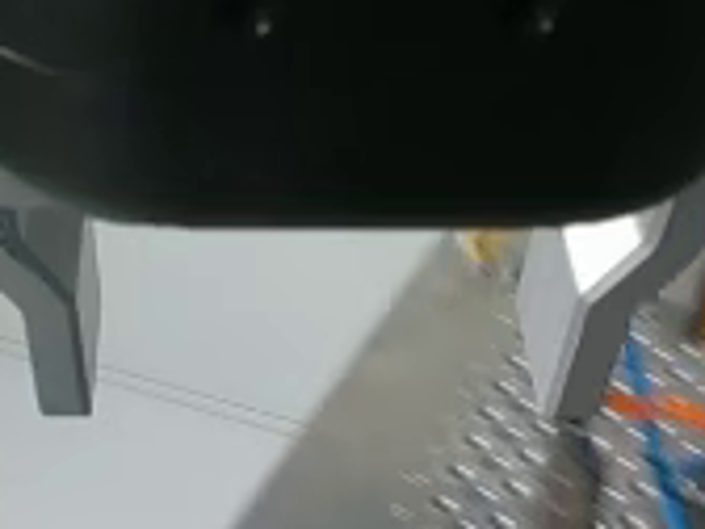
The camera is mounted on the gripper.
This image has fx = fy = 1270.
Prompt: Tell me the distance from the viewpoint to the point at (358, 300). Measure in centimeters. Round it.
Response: Roughly 147 centimeters.

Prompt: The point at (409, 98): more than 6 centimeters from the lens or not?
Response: Yes.

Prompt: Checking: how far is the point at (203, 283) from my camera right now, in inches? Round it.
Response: Roughly 60 inches.

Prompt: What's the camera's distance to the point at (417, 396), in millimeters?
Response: Roughly 512 millimeters.

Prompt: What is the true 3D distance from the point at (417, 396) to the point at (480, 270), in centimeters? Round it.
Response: Roughly 11 centimeters.

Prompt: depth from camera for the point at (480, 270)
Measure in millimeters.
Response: Roughly 603 millimeters.

